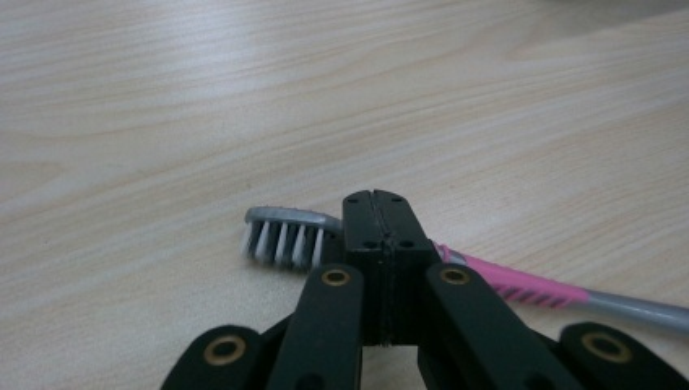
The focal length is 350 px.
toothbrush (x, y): (520, 283)
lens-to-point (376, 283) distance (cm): 7.6
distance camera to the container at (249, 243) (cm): can't see any container
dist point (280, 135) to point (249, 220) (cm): 4.3
